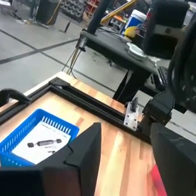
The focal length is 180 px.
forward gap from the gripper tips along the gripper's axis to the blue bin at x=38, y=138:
245 millimeters.
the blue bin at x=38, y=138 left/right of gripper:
Left.
